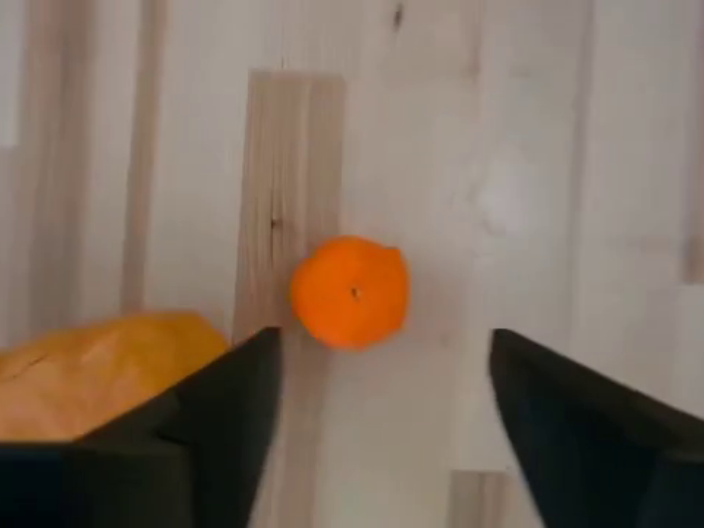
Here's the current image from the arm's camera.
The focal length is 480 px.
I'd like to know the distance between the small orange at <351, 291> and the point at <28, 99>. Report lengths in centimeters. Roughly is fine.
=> 14 cm
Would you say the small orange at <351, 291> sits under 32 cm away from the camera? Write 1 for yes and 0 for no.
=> 1
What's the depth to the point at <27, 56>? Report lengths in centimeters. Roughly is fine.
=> 18 cm
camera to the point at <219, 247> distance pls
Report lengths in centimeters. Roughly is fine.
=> 18 cm
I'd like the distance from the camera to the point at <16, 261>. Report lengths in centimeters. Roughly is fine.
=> 18 cm
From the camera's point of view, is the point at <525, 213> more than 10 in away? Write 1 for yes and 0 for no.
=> 0
